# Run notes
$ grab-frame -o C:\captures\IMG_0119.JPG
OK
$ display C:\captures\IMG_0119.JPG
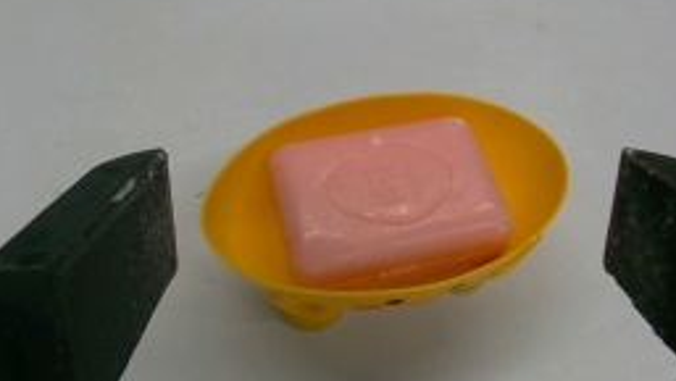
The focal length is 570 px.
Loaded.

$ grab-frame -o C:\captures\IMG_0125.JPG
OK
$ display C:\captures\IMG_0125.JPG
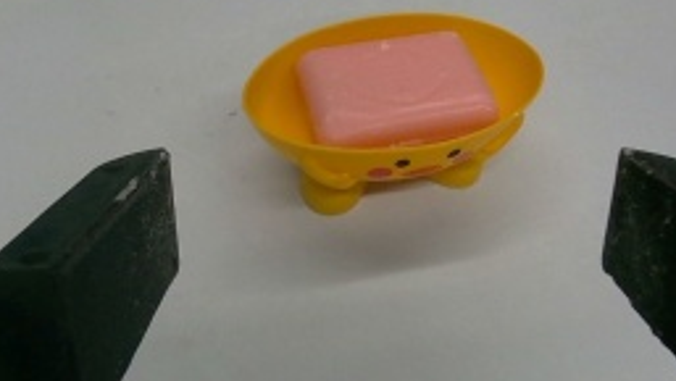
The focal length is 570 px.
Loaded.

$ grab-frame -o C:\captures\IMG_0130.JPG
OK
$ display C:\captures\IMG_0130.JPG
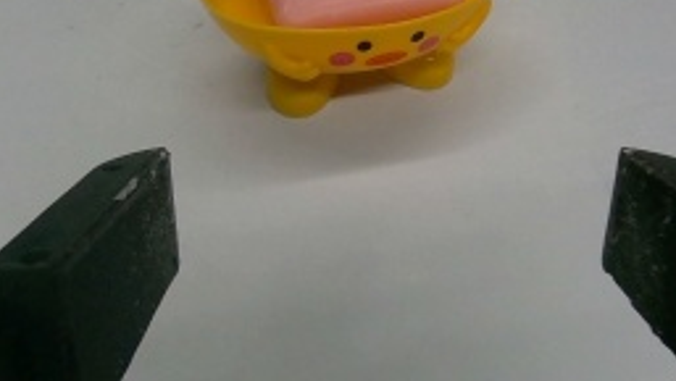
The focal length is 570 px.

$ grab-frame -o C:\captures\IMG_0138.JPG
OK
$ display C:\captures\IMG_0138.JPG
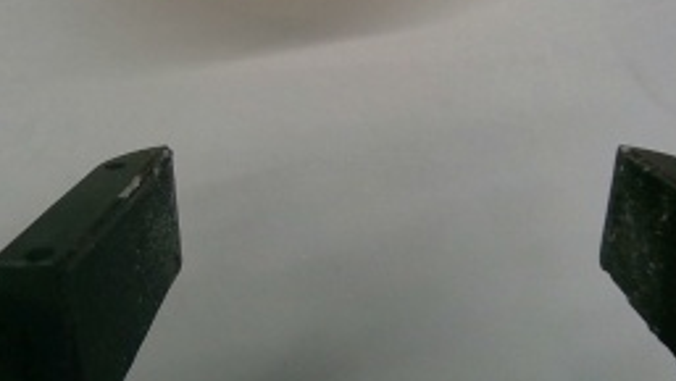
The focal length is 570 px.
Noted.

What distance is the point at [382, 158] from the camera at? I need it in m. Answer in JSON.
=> {"value_m": 0.153}
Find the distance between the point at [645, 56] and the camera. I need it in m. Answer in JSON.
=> {"value_m": 0.175}
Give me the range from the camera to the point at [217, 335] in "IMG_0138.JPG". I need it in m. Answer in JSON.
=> {"value_m": 0.130}
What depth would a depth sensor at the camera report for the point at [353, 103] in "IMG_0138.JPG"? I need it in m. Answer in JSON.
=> {"value_m": 0.160}
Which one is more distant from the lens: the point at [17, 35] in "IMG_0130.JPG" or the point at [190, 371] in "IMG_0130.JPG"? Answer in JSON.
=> {"value": "point at [17, 35] in \"IMG_0130.JPG\""}
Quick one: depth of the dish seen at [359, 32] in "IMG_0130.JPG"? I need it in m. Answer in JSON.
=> {"value_m": 0.200}
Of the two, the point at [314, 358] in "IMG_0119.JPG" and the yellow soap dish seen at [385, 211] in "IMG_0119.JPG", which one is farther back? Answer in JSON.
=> {"value": "point at [314, 358] in \"IMG_0119.JPG\""}
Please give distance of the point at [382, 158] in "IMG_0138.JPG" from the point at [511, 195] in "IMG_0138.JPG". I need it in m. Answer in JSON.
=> {"value_m": 0.035}
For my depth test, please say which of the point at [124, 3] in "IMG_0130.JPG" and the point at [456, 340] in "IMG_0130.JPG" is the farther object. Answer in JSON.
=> {"value": "point at [124, 3] in \"IMG_0130.JPG\""}
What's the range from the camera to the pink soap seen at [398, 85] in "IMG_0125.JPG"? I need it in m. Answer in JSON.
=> {"value_m": 0.231}
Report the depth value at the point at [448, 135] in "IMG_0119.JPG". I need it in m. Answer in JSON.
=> {"value_m": 0.206}
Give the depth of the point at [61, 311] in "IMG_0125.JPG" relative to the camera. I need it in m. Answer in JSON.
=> {"value_m": 0.065}
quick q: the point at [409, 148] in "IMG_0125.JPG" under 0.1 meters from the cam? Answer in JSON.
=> {"value": false}
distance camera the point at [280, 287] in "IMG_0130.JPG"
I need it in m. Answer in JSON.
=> {"value_m": 0.209}
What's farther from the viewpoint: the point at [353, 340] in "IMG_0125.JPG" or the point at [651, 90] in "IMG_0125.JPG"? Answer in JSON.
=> {"value": "point at [651, 90] in \"IMG_0125.JPG\""}
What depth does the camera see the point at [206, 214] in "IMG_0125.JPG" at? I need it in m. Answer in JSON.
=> {"value_m": 0.257}
